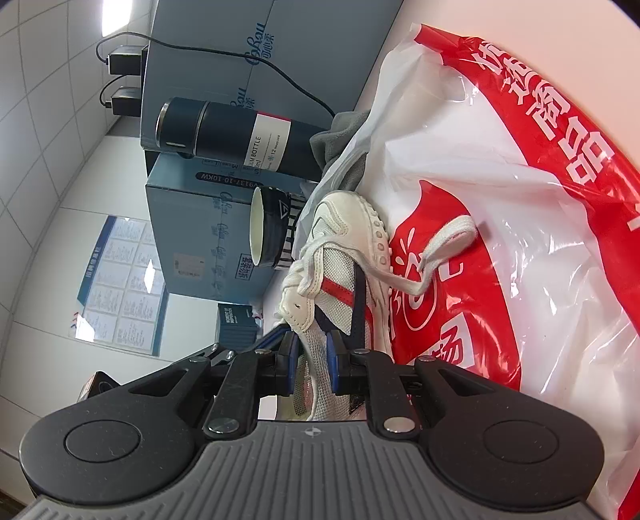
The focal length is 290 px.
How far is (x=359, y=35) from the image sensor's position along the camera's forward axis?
0.276 m

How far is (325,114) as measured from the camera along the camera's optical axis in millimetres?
355

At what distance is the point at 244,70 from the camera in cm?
29.9

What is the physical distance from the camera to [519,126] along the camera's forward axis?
106 mm

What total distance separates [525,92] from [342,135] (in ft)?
0.554

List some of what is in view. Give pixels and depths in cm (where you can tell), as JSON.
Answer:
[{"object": "red-and-white plastic bag", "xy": [520, 199], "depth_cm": 10.4}, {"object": "white mesh sneaker", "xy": [340, 256]}]

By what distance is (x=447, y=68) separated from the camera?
150 mm

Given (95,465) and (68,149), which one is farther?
(68,149)

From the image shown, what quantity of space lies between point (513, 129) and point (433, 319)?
0.115 m

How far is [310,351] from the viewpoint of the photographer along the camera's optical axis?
14.8 cm

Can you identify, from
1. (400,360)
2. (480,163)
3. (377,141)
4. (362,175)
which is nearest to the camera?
(480,163)

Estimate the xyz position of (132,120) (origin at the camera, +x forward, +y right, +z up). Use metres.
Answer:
(3.067, -2.333, 1.931)

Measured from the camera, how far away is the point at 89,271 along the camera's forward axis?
2.015 metres

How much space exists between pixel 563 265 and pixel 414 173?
10.5cm

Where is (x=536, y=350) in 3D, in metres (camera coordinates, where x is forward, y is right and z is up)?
(0.089, 0.089, -0.033)

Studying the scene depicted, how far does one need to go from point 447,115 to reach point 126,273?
2.561 metres

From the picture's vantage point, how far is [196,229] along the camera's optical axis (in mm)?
548

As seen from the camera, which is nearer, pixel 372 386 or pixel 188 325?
pixel 372 386
